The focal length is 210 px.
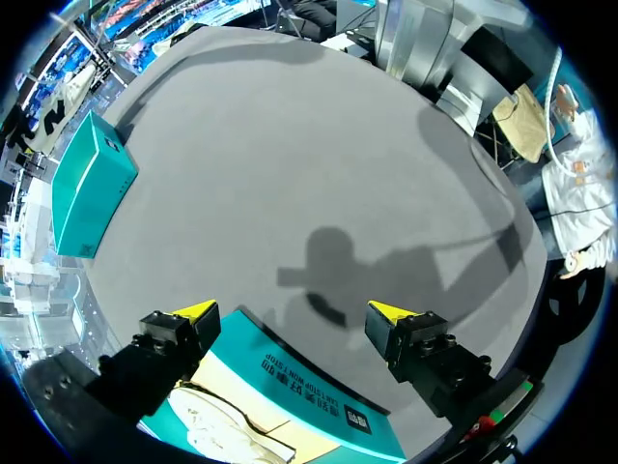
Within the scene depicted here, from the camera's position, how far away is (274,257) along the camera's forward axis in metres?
0.32

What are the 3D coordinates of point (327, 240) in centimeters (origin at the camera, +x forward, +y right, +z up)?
(31.9, 3.8, -1.3)

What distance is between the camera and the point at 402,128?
1.126ft

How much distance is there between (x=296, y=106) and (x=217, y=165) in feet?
0.65

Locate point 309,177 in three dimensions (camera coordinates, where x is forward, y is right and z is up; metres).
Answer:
(0.337, 0.010, 0.092)

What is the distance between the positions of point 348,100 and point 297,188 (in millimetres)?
231

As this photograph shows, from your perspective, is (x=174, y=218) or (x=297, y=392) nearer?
(x=297, y=392)

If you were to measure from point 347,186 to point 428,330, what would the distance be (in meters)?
0.29

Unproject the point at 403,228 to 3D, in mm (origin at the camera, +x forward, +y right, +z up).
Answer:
(314, 167, 5)

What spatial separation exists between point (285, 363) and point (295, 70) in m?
0.60

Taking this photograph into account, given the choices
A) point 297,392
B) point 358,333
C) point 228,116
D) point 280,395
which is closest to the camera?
point 280,395

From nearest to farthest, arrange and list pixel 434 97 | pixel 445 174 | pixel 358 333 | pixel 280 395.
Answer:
1. pixel 280 395
2. pixel 358 333
3. pixel 445 174
4. pixel 434 97

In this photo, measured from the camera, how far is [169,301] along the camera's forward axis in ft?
1.04

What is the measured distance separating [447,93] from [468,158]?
2.049 feet

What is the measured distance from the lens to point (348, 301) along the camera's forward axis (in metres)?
0.30

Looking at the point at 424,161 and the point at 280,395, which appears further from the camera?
the point at 424,161

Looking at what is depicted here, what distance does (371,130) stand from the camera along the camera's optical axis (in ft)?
1.13

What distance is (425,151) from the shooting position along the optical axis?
333 millimetres

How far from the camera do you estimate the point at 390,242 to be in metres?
0.31

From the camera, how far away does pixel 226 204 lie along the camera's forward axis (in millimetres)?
338

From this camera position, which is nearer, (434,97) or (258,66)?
(258,66)

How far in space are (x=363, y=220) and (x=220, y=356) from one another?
0.912ft

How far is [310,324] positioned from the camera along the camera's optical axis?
0.30 meters
